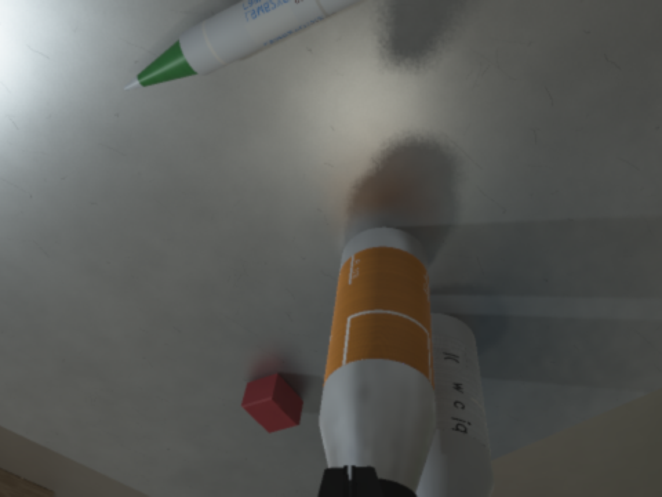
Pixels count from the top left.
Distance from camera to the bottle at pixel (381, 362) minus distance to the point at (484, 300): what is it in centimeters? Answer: -8.7 cm.
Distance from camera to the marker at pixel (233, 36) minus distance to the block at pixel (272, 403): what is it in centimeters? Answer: -12.9 cm.
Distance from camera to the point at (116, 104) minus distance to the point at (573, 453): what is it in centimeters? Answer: -122.6 cm.
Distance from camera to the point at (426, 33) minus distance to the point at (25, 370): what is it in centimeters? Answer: -15.6 cm.
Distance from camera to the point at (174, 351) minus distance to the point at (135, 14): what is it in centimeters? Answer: 12.2 cm.
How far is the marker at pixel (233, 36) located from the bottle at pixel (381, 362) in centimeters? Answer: 12.7 cm.
